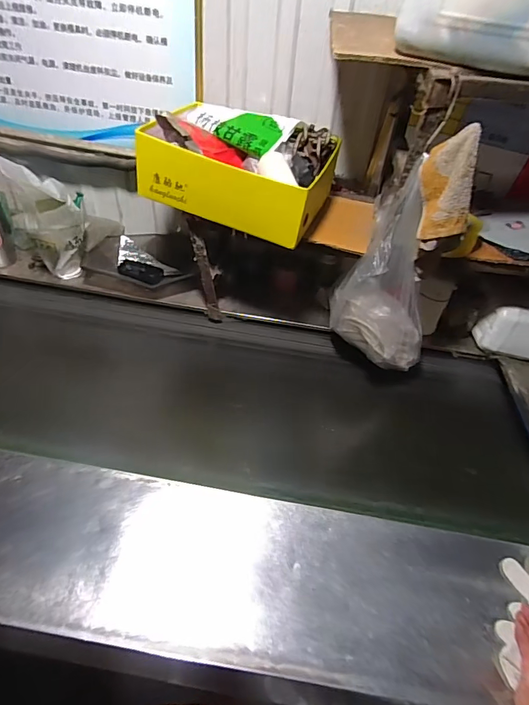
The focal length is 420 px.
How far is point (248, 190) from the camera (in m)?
0.761
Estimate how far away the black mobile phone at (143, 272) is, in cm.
108.4
